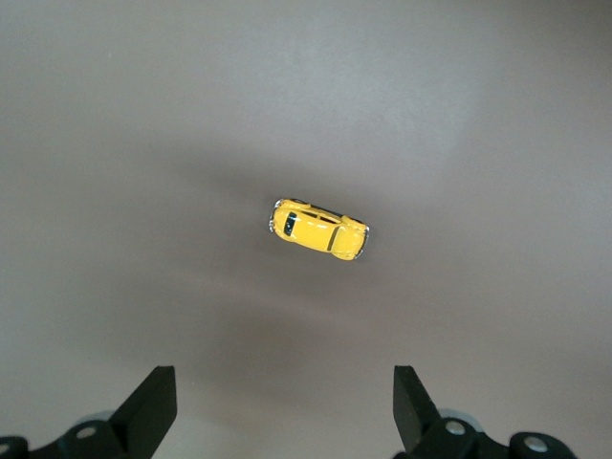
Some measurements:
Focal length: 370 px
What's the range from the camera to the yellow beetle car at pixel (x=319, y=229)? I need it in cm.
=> 39.7 cm
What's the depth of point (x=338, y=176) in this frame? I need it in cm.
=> 41.6 cm
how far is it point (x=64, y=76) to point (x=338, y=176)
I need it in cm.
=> 31.3 cm
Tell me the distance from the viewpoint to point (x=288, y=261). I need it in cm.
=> 44.6 cm
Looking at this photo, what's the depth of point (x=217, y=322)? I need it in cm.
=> 47.1 cm
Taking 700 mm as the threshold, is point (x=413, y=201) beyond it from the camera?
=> No
